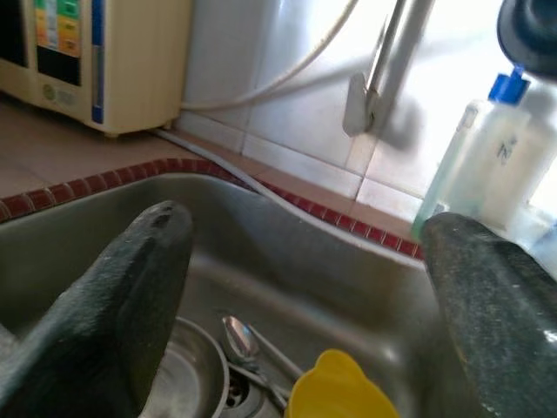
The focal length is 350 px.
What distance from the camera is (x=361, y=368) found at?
41.4 cm

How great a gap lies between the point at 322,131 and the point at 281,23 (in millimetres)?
156

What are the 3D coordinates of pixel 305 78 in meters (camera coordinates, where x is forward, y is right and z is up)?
(0.477, 0.041, 0.172)

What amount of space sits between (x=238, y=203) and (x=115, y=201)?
151 millimetres

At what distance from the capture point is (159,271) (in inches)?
2.83

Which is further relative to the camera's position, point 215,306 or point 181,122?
point 181,122

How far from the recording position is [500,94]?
357 mm

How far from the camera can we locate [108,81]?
15.92 inches

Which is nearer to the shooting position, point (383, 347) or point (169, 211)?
point (169, 211)

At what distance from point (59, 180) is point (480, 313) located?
38.4 cm

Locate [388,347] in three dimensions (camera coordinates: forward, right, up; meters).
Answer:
(0.424, 0.138, -0.177)

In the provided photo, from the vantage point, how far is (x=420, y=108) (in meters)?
0.436

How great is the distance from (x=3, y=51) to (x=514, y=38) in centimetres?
60.6

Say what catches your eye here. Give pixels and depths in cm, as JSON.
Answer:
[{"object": "spoon", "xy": [244, 340], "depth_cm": 40.5}]

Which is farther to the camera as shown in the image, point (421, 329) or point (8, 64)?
point (8, 64)

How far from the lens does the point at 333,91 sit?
0.470m

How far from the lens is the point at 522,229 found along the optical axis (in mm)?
378

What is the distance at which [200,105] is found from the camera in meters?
0.548
